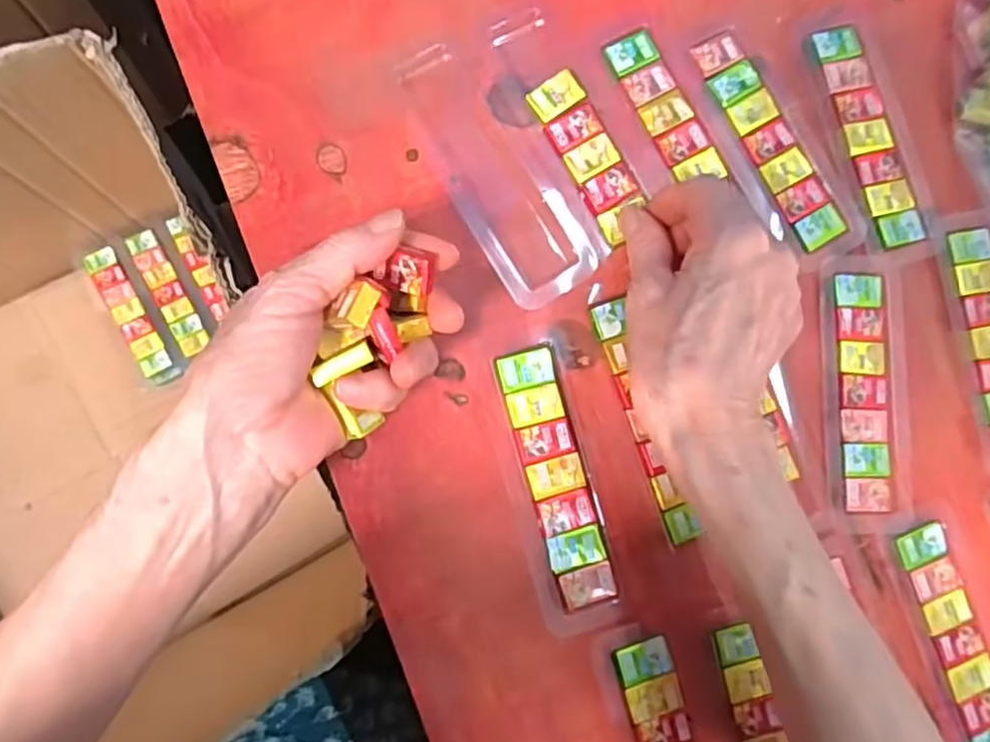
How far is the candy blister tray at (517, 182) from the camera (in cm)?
32.6
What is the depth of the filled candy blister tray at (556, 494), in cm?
31.1
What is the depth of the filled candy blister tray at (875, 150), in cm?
35.2
